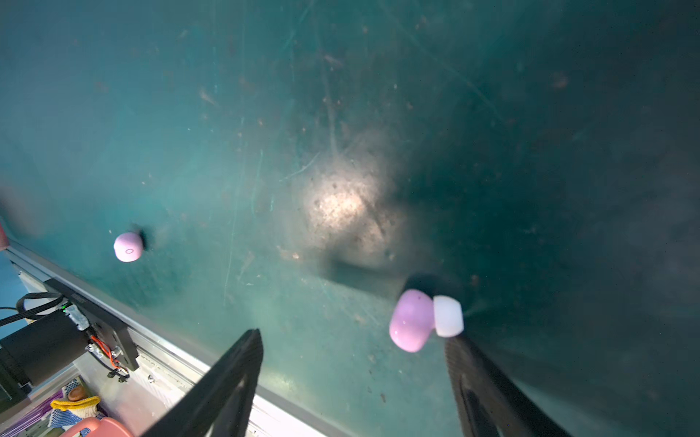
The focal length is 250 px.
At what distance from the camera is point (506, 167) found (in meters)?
0.07

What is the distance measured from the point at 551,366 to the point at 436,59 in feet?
0.33

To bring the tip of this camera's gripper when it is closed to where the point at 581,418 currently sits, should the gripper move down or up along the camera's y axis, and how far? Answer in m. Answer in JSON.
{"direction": "down", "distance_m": 0.020}

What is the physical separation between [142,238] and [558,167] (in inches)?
9.66

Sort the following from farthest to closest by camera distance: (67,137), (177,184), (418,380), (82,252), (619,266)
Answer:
1. (82,252)
2. (67,137)
3. (177,184)
4. (418,380)
5. (619,266)

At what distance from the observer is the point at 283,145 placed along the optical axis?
0.323 feet

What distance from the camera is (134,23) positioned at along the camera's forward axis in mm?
112

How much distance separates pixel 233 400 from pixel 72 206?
275 mm

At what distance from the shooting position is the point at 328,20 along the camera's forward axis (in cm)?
7.6

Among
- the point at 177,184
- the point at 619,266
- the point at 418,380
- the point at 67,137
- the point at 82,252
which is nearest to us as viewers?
the point at 619,266

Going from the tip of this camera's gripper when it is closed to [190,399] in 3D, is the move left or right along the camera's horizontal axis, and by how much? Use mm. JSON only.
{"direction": "left", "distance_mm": 40}

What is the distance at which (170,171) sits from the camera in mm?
139

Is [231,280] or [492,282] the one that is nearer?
[492,282]

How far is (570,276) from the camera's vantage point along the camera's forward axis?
0.233 ft

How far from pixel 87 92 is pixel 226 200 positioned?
116mm

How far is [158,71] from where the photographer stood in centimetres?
11.6

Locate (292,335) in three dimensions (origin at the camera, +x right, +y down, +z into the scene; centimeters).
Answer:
(-3.5, 7.4, 14.2)

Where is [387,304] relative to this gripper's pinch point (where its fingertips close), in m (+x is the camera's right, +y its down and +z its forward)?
(0.016, -0.009, 0.009)

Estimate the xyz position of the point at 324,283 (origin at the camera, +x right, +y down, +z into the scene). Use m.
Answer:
(-0.013, 0.037, 0.116)

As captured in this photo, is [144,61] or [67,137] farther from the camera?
[67,137]

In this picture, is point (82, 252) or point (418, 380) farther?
point (82, 252)

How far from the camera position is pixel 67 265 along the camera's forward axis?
0.979 ft

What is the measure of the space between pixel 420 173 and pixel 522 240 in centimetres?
3.5

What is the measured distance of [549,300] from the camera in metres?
0.08

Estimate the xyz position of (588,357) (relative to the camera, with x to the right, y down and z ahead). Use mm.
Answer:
(73, 47, 76)

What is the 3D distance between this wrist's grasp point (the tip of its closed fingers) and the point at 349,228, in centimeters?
4.0

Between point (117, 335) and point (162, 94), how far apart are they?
302 mm
